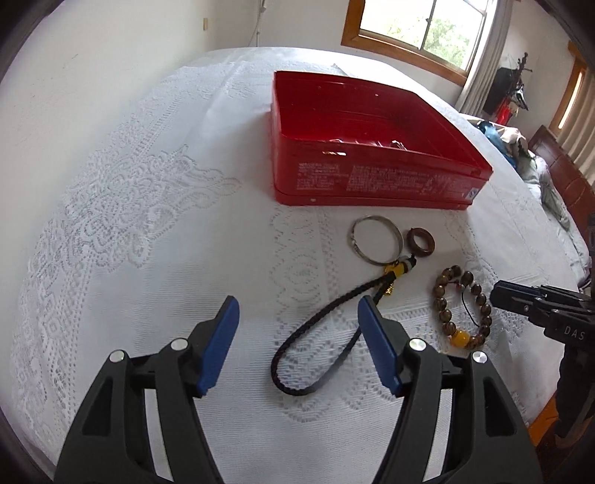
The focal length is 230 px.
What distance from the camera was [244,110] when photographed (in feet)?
1.041

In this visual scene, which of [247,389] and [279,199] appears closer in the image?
[247,389]

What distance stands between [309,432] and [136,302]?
0.507 ft

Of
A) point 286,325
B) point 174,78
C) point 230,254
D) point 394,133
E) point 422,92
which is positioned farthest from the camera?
point 422,92

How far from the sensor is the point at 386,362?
7.4 cm

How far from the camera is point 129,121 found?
12.14 inches

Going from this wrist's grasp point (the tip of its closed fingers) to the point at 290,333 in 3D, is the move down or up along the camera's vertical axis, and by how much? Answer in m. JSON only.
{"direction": "down", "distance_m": 0.023}

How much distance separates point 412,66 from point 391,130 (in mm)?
2073

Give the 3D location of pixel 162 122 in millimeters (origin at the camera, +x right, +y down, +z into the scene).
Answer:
(-231, -209, 297)

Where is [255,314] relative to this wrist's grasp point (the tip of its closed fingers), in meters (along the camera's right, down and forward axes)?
(-0.029, 0.011, 0.019)

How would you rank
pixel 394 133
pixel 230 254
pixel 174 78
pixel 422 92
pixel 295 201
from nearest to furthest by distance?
pixel 230 254 → pixel 295 201 → pixel 394 133 → pixel 174 78 → pixel 422 92

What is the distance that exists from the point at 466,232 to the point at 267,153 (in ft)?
0.819

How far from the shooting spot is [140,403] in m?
0.051

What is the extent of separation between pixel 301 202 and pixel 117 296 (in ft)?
0.598

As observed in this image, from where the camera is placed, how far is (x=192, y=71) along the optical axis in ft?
1.637

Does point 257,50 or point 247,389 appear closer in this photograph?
point 247,389

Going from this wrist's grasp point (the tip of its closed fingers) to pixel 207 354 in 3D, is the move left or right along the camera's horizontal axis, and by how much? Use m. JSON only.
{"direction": "left", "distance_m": 0.033}

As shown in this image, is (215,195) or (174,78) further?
(174,78)

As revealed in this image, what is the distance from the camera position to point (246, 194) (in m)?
0.211

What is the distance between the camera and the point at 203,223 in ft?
0.617

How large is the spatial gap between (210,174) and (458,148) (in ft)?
1.059

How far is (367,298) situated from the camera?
0.109 metres

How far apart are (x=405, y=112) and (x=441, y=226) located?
0.833 feet

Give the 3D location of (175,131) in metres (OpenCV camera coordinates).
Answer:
(-0.185, -0.172, 0.277)

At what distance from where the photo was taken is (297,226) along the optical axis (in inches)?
7.64

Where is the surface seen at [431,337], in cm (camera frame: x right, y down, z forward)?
(10.3, 7.1, 14.6)

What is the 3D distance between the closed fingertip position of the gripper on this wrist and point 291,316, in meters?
0.025
